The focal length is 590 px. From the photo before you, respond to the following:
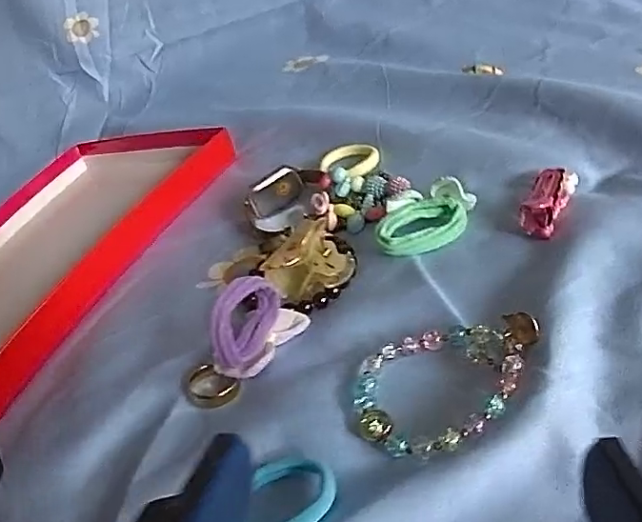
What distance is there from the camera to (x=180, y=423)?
0.226 metres

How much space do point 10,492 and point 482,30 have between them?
503 mm

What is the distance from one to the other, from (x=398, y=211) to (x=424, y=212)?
0.013 meters

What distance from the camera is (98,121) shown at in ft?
2.192

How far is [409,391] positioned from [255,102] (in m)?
0.370

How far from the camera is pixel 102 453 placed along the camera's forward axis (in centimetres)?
22.6

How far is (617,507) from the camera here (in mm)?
85

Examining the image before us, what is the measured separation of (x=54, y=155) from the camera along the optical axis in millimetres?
664

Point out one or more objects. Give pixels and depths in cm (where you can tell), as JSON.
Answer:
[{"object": "gold ring", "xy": [211, 385]}, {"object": "clear bead bracelet", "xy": [450, 390]}, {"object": "magenta clip", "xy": [545, 204], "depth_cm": 25.7}, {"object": "green hair tie", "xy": [421, 223]}, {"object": "blue hair tie", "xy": [288, 504]}]

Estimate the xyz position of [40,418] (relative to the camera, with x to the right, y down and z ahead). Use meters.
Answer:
(-0.143, 0.075, 0.262)

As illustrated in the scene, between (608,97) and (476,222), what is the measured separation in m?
0.127

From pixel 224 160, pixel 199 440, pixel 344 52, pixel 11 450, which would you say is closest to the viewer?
pixel 199 440

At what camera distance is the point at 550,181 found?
28.2 centimetres

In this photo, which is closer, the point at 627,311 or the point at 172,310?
the point at 627,311

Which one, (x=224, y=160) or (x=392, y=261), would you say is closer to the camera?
(x=392, y=261)

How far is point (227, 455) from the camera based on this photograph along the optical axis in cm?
10.4

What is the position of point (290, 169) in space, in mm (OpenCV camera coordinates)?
(-20, -57, 362)

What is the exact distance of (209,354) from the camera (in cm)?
25.8
